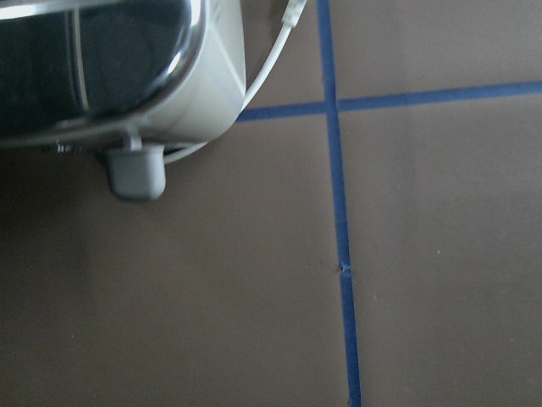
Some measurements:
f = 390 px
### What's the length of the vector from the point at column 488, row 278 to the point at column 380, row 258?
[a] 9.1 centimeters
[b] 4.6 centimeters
a

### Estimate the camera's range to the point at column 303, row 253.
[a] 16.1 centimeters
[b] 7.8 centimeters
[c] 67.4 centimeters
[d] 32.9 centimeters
d

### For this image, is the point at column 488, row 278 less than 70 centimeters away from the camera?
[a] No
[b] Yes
b

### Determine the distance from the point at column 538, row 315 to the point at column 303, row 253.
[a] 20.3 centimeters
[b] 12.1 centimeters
a

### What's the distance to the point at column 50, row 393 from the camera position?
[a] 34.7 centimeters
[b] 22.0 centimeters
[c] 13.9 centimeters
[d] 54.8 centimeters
a

